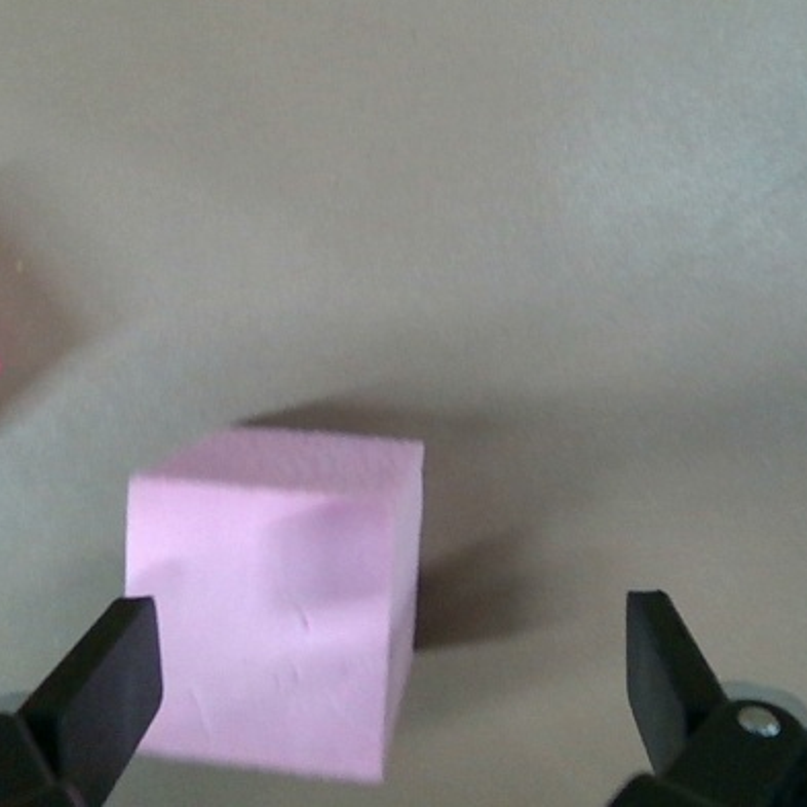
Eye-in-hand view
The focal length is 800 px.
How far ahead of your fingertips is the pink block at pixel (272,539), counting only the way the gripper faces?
1.3 centimetres.
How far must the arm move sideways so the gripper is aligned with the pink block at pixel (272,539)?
2.8 centimetres left.
